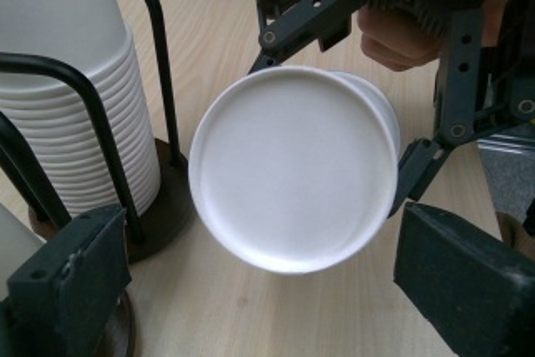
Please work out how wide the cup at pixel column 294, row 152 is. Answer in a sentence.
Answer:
The real-world width of the cup at pixel column 294, row 152 is close to 57 mm.
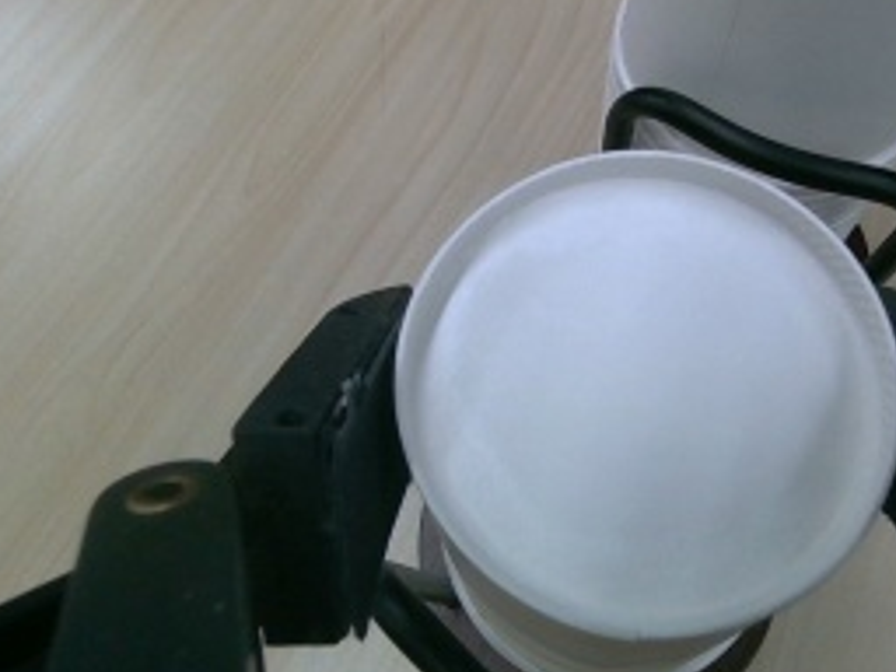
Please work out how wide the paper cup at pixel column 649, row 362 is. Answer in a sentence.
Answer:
The real-world width of the paper cup at pixel column 649, row 362 is close to 53 mm.
